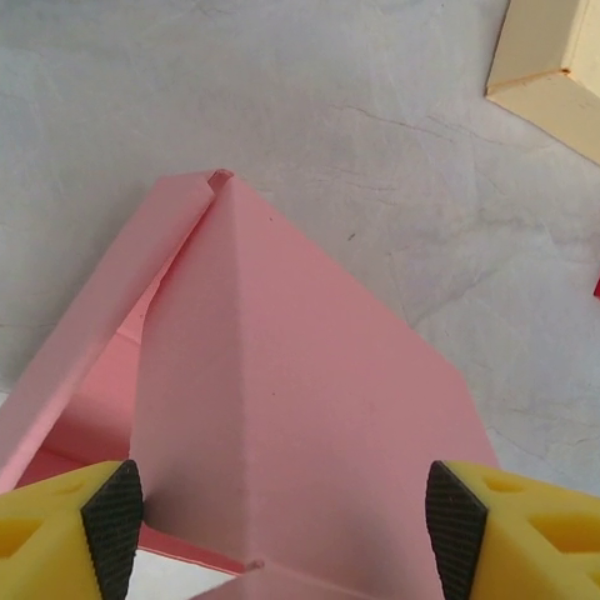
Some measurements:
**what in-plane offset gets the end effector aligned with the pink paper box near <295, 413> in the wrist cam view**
0.1in right; 0.2in up

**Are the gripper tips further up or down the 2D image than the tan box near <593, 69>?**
Down

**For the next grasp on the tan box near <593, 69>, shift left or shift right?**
Right

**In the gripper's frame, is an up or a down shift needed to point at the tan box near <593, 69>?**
Up

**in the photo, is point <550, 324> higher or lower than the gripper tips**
Higher

